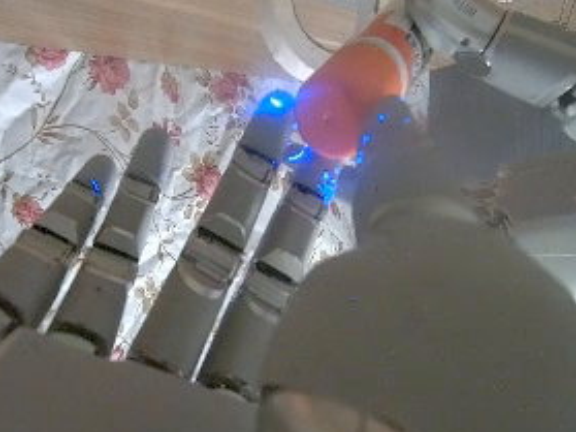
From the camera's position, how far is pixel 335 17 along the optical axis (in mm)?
607

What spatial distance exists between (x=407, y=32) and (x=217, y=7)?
39.0cm

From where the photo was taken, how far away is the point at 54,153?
0.54 m

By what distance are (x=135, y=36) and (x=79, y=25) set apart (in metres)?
0.07

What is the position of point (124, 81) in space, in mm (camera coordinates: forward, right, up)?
(623, -229, 173)

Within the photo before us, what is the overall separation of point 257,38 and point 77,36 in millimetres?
232

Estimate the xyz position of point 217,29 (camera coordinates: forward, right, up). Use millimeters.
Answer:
(579, -91, 210)

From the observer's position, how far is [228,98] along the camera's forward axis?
2.496 feet

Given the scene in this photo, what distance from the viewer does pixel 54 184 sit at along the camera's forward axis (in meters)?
0.54

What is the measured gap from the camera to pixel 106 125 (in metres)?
0.60

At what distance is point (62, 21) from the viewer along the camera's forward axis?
1.557 ft

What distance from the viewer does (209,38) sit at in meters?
0.60

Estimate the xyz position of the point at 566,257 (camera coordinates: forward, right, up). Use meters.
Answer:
(0.215, 0.108, -0.017)

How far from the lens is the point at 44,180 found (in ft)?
1.75

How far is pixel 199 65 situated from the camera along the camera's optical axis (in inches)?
27.96

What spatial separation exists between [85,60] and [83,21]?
0.11 meters
